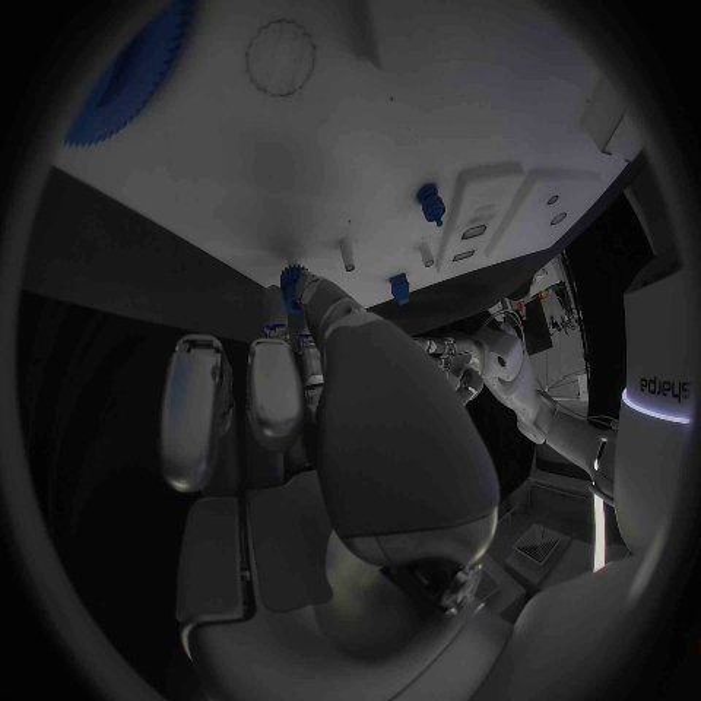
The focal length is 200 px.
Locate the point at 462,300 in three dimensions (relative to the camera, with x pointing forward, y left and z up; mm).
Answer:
(377, -254, 88)

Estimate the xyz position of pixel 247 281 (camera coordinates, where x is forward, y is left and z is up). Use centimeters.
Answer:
(14.7, 8.1, 4.6)

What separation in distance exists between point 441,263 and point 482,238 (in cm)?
4.8

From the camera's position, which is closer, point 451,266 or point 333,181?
point 333,181

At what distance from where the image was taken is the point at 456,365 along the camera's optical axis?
0.305m

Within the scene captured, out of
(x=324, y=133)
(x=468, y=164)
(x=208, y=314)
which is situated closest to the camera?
(x=324, y=133)

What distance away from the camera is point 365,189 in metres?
0.099

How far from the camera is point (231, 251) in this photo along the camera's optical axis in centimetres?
11.2

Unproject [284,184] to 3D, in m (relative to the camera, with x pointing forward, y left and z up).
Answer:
(0.083, 0.031, 0.068)

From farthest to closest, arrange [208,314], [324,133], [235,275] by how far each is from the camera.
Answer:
[208,314], [235,275], [324,133]

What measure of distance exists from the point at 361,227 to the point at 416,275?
0.391ft

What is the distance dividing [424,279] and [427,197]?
0.467 ft

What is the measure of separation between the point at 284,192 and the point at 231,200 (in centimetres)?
2.8

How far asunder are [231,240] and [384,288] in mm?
180

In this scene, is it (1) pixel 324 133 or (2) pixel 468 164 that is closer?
(1) pixel 324 133

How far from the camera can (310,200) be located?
0.098 m

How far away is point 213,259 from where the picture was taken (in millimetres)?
111

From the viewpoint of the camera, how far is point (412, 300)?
0.306 meters

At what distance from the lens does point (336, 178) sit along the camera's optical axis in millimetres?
89

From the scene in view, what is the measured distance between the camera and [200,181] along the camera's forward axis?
6.3 centimetres

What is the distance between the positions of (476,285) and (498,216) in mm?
214

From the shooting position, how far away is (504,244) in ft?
0.557

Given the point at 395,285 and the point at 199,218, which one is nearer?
the point at 199,218
